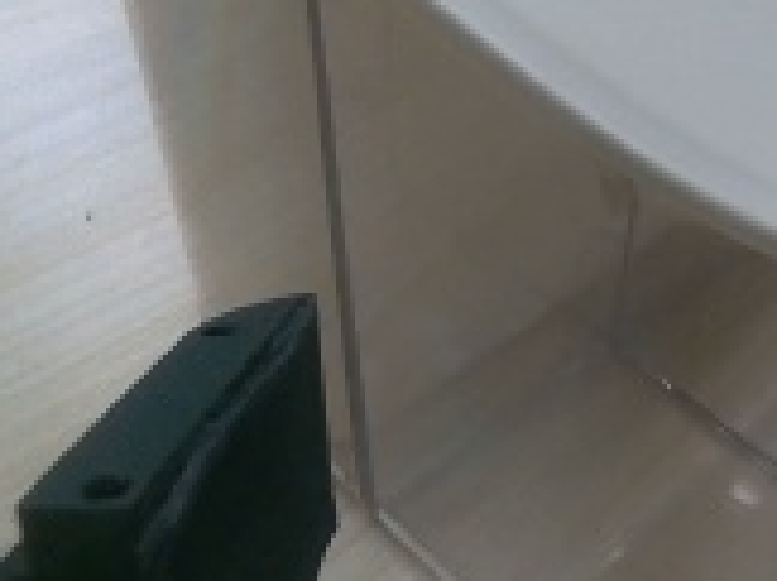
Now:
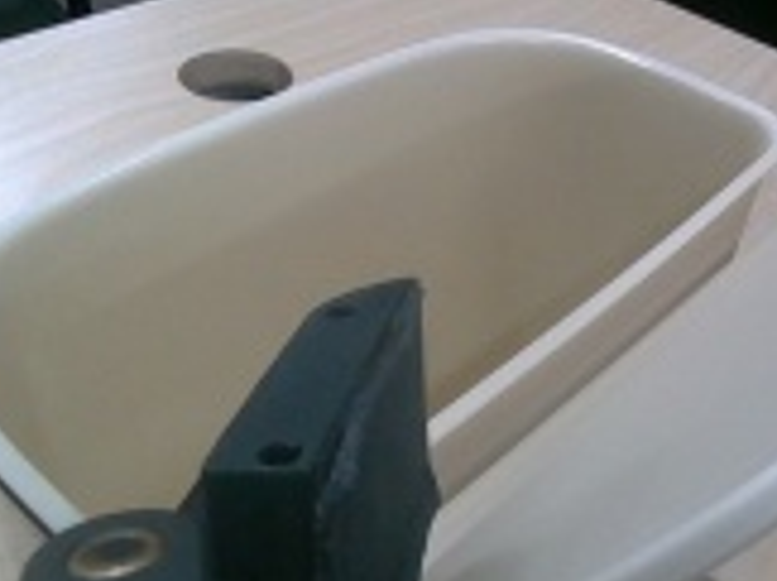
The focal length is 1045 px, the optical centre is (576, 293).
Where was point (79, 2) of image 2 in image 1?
out of view
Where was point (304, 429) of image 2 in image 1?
on the gripper
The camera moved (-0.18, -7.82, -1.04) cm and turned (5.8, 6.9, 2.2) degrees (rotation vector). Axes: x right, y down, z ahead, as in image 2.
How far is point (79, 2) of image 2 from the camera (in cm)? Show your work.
Same point in image 1: out of view, so can't triangulate
Depth: about 113.6 cm
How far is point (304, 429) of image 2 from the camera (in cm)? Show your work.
Same point in image 1: it moves with the camera, so can't triangulate
Depth: about 7.7 cm
